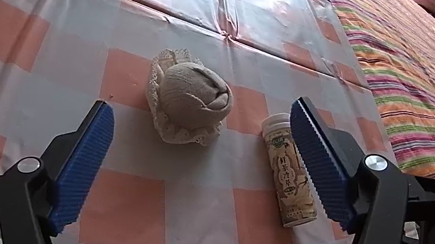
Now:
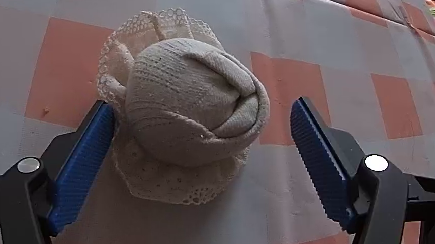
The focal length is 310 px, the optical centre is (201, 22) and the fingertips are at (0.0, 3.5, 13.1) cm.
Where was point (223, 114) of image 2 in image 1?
[211, 97]
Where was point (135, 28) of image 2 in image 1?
[162, 58]
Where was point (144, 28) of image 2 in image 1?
[166, 58]
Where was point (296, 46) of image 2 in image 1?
[250, 81]
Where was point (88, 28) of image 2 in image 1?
[132, 56]
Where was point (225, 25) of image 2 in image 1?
[207, 63]
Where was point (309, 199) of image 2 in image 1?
[255, 166]
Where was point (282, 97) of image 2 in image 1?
[240, 107]
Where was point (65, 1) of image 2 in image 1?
[116, 38]
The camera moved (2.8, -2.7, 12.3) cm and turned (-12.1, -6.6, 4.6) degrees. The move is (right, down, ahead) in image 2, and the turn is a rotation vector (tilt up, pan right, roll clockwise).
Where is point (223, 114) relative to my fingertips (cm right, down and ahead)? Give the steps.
Match in image 1: (211, 97)
Lens distortion: small
Corrected for the turn = (211, 97) rotated by (12.1, 6.6, -4.6) degrees = (250, 28)
Disparity in y = 28 - 114 = -86 px
Pixels from centre = 28 - 22 = 6 px
Depth = (focal length * move down - pixels from centre * move ahead) / disparity = (310 * (-2.7) - 6 * 12.3) / (-86) = (-837 - 73.8) / (-86) = -910.8 / (-86) = 10.6 cm
Right of the camera = (x - centre x) * depth / focal length = (223 - 201) * 10.6 / 310 = 0.8 cm
Down from the camera = (y - centre y) * depth / focal length = (114 - 22) * 10.6 / 310 = 3.1 cm
From the fingertips = (right, down, depth) - fingertips = (0.8, 3.1, 10.6) - (0.0, 3.5, 13.1) = (0.8, -0.4, -2.5) cm
If I closed now, would that point be between the fingertips? yes
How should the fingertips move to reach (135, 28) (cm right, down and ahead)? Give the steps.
Match in image 1: (162, 58)
Lens distortion: small
Corrected for the turn = (162, 58) rotated by (12.1, 6.6, -4.6) degrees = (198, -6)
Disparity in x = 198 - 135 = 63 px
Pixels from centre = 198 - 201 = -3 px
Depth = (focal length * move right - pixels from centre * move ahead) / disparity = (310 * 2.8 - (-3) * 12.3) / 63 = (868 - (-36.9)) / 63 = 904.9 / 63 = 14.4 cm
Right of the camera = (x - centre x) * depth / focal length = (135 - 201) * 14.4 / 310 = -3.1 cm
Down from the camera = (y - centre y) * depth / focal length = (28 - 22) * 14.4 / 310 = 0.3 cm
From the fingertips = (right, down, depth) - fingertips = (-3.1, 0.3, 14.4) - (0.0, 3.5, 13.1) = (-3.1, -3.2, 1.3) cm
If I closed now, would that point be between the fingertips? no
